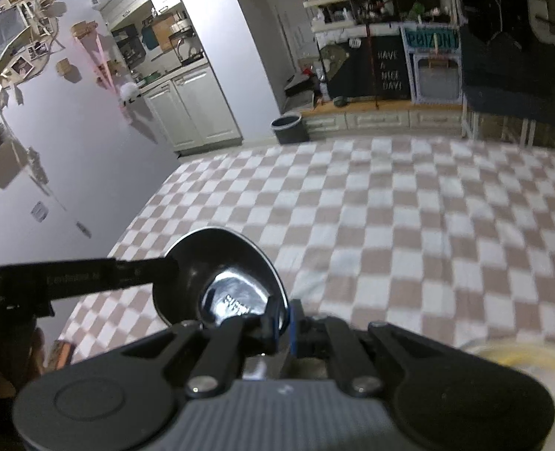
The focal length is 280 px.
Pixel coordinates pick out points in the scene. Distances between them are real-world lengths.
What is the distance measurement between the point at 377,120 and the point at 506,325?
187.8 cm

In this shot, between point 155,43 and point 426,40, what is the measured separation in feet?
8.391

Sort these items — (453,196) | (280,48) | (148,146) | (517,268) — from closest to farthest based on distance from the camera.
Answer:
1. (517,268)
2. (453,196)
3. (148,146)
4. (280,48)

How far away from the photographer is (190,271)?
0.719 ft

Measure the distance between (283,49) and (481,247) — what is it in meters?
2.276

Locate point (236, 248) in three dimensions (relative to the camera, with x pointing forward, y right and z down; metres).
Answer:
(0.208, -0.031, 0.017)

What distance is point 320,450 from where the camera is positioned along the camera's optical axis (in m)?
0.035

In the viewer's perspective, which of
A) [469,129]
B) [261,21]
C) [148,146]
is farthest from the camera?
[261,21]

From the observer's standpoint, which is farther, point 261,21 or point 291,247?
point 261,21

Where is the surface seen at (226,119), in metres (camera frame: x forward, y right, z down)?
(2.277, -0.450, -0.934)

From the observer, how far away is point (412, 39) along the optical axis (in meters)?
1.284

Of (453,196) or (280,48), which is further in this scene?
(280,48)

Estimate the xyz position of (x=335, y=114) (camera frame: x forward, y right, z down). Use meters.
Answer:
(1.893, 0.419, -0.819)

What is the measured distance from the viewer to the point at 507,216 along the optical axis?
0.283 m

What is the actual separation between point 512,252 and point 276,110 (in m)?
2.037

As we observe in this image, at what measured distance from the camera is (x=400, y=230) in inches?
13.17

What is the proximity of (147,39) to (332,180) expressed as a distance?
9.948 feet

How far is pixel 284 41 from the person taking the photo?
1.949m

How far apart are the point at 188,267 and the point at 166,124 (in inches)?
108.17

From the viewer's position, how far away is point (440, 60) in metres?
1.284

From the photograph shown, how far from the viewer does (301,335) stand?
0.093m

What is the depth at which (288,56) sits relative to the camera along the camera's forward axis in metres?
2.044

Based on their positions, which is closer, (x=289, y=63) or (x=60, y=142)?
(x=60, y=142)
